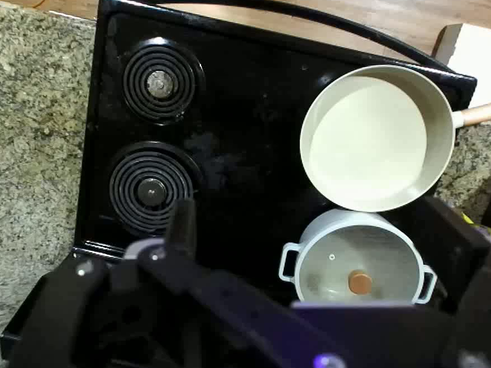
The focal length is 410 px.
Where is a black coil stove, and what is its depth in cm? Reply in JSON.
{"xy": [251, 98], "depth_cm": 69.7}
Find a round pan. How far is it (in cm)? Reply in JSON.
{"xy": [368, 136], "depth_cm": 68.8}
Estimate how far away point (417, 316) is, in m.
0.095
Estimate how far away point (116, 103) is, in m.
0.702
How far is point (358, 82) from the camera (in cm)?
65.8
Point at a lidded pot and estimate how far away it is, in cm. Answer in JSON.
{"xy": [357, 259], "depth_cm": 80.4}
